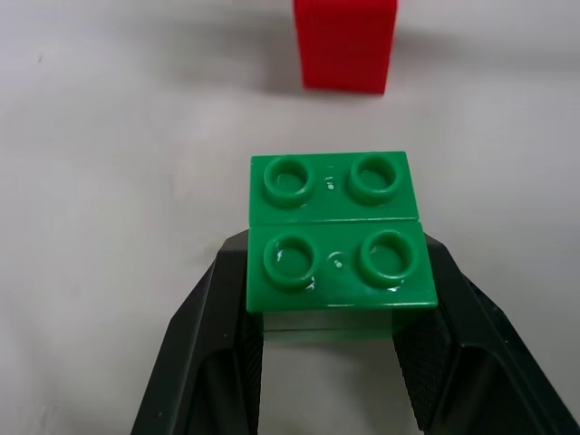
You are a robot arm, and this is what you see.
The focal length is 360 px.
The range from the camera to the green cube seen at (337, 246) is 69 millimetres.
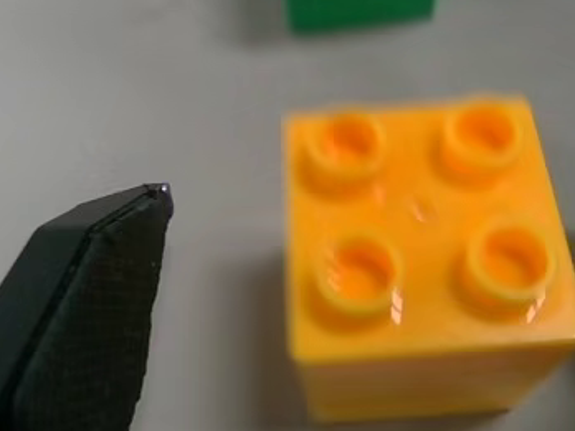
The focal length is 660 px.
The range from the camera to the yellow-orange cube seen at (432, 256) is 77 millimetres.
